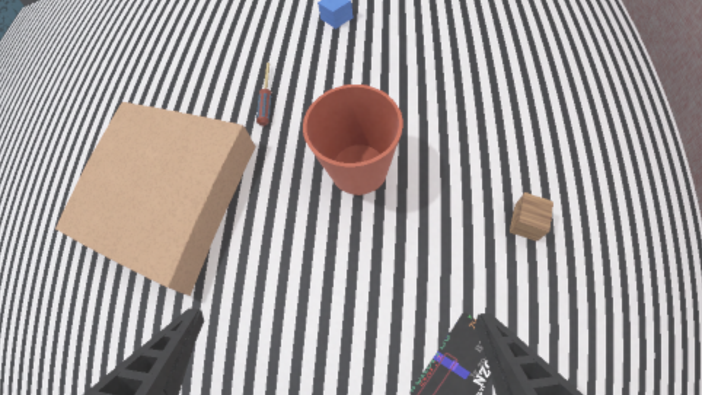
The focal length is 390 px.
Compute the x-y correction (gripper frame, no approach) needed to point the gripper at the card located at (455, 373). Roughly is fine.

98 mm right, 180 mm down

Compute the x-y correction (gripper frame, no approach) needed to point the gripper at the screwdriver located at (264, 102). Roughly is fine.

86 mm left, 7 mm up

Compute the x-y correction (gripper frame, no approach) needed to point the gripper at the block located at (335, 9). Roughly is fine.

9 mm left, 113 mm up

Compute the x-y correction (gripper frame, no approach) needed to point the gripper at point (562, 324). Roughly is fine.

203 mm right, 148 mm down

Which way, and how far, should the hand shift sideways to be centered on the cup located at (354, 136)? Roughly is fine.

12 mm right

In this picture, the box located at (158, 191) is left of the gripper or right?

left

